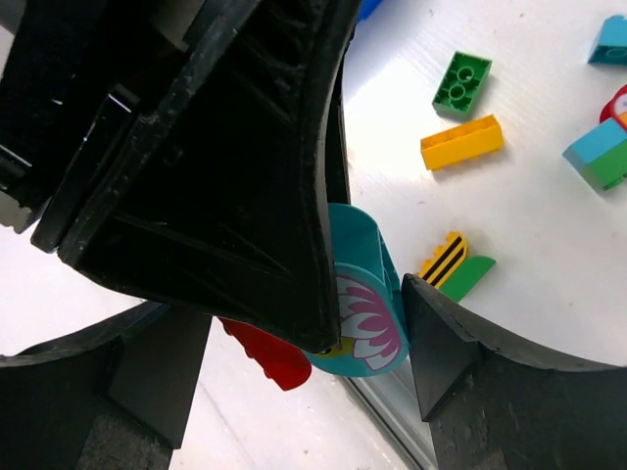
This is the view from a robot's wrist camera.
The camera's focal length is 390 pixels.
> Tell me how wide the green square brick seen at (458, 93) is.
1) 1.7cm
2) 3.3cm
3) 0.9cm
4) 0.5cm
2) 3.3cm
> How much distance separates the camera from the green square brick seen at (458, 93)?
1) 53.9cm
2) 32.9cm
2) 32.9cm
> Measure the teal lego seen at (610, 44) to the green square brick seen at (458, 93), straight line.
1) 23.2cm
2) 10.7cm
2) 10.7cm
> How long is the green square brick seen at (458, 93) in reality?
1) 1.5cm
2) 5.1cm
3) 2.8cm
2) 5.1cm
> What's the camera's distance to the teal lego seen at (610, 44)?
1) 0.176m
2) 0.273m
2) 0.273m
